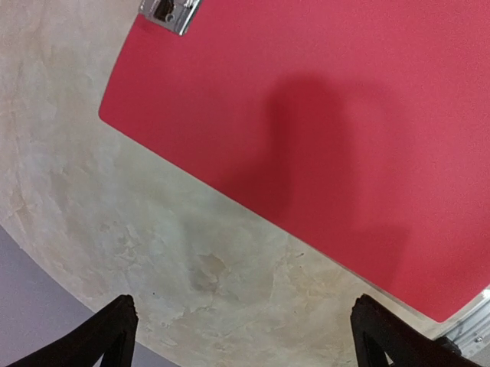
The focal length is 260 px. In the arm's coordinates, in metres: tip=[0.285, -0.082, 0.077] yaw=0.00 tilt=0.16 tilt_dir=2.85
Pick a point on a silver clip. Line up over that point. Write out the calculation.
Silver clip: pixel (172, 14)
Where the gripper would land: (261, 221)
Error right in the image ≈ -0.049 m
Error up in the image ≈ 0.121 m
Image right, in the arm's axes = (cos(yaw), sin(yaw)) = (cos(0.00), sin(0.00)) = (1.000, 0.000)
Image up, in the arm's axes = (-sin(yaw), cos(yaw)) = (0.000, 1.000)
Move = error right × image right + error up × image up = -0.049 × (1.000, 0.000) + 0.121 × (0.000, 1.000) = (-0.049, 0.121) m
Goal = tip + move = (0.285, -0.082) + (-0.049, 0.121) = (0.236, 0.039) m
Distance to move = √((-0.049)² + 0.121²) = 0.131 m
Already lined up (within 0.02 m)? 0.131 ≥ 0.02, so no
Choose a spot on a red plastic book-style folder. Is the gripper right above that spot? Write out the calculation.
Red plastic book-style folder: pixel (335, 116)
Where the gripper would land: (261, 221)
Error right in the image ≈ 0.037 m
Error up in the image ≈ 0.067 m
Image right, in the arm's axes = (cos(yaw), sin(yaw)) = (cos(0.00), sin(0.00)) = (1.000, 0.000)
Image up, in the arm's axes = (-sin(yaw), cos(yaw)) = (0.000, 1.000)
Move = error right × image right + error up × image up = 0.037 × (1.000, 0.000) + 0.067 × (0.000, 1.000) = (0.037, 0.067) m
Goal = tip + move = (0.285, -0.082) + (0.037, 0.067) = (0.322, -0.015) m
Distance to move = √(0.037² + 0.067²) = 0.077 m
Lined up (within 0.02 m)? 0.077 ≥ 0.02, so no
